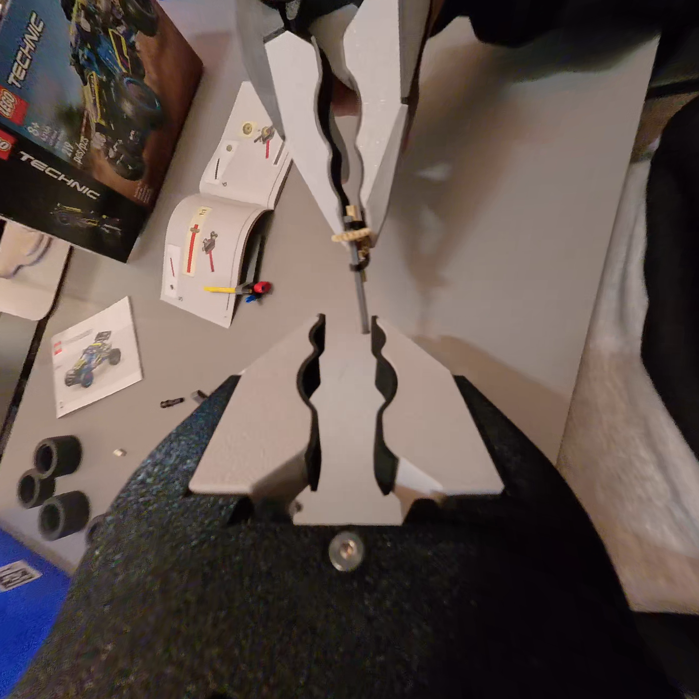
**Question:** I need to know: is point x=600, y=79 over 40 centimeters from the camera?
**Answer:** No.

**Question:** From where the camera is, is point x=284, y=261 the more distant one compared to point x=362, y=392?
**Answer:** Yes.

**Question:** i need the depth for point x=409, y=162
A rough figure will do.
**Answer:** 25 centimeters.

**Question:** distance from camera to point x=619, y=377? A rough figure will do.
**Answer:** 23 centimeters.

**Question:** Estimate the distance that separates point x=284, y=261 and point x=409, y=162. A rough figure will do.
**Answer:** 14 centimeters.

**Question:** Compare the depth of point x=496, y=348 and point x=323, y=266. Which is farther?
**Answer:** Point x=323, y=266.

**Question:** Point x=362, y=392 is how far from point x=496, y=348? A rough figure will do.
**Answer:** 11 centimeters.

